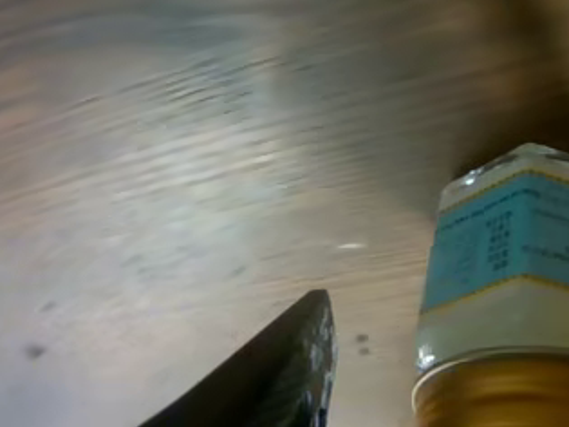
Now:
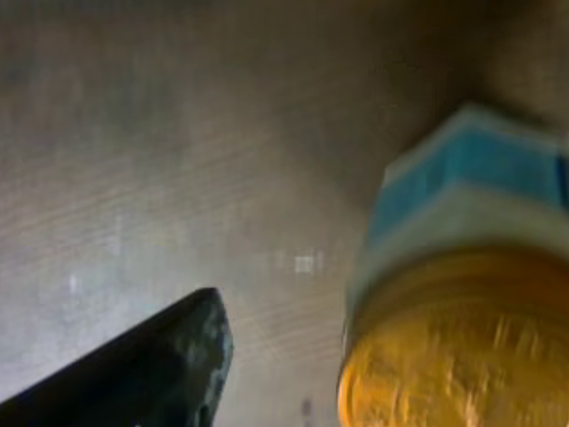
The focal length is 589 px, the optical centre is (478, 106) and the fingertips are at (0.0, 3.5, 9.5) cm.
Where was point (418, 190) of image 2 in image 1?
[479, 253]
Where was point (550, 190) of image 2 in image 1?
out of view
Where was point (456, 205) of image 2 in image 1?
[515, 306]
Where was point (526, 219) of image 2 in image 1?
out of view
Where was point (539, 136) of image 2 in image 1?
out of view
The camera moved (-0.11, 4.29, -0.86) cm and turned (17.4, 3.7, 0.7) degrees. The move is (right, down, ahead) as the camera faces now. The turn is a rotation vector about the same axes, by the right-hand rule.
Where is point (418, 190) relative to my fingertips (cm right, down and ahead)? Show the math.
In image 1: (479, 253)
Lens distortion: small
Without the rotation = (479, 253) rotated by (-17.4, -3.7, -0.7) degrees = (441, 467)
Disparity in y = 467 - 190 = 277 px
Pixels from centre = 467 - 106 = 361 px
Depth = (focal length · move down - pixels from centre · move ahead) / disparity = (589 · 4.29 - 361 · (-0.86)) / 277 = (2526.81 - (-310.46)) / 277 = 2837.27 / 277 = 10.2 cm
Right of the camera = (x - centre x) · depth / focal length = (418 - 478) · 10.2 / 589 = -1.0 cm
Down from the camera = (y - centre y) · depth / focal length = (190 - 106) · 10.2 / 589 = 1.5 cm
Offset = (right, down, depth) - fingertips = (-1.0, 1.5, 10.2) - (0.0, 3.5, 9.5) = (-1.0, -2.0, 0.7) cm
Between the fingers? no
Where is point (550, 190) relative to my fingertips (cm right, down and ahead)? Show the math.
In image 1: out of view, so can't triangulate
Estimated depth ≈ 9.1 cm
Right of the camera = (x - centre x) · depth / focal length = (550 - 478) · 9.1 / 589 = 1.1 cm
Down from the camera = (y - centre y) · depth / focal length = (190 - 106) · 9.1 / 589 = 1.3 cm
Offset = (right, down, depth) - fingertips = (1.1, 1.3, 9.1) - (0.0, 3.5, 9.5) = (1.1, -2.2, -0.4) cm
Between the fingers? no
